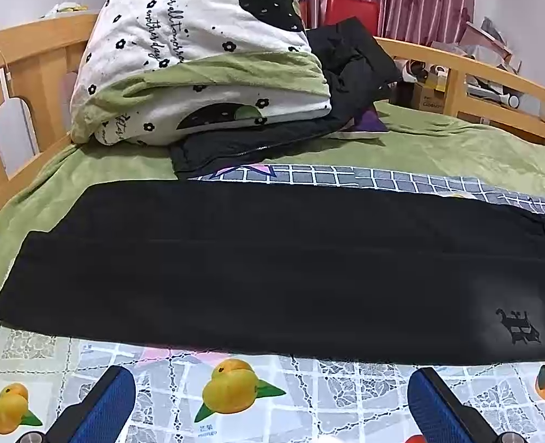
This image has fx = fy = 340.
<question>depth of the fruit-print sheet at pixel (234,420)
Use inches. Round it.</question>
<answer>Approximately 10 inches.</answer>
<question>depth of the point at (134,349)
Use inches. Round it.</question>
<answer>Approximately 12 inches.</answer>
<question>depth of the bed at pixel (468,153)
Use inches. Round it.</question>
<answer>Approximately 32 inches.</answer>
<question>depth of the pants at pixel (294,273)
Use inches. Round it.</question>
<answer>Approximately 16 inches.</answer>
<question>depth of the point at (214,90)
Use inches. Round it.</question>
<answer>Approximately 25 inches.</answer>
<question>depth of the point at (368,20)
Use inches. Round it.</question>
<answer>Approximately 75 inches.</answer>
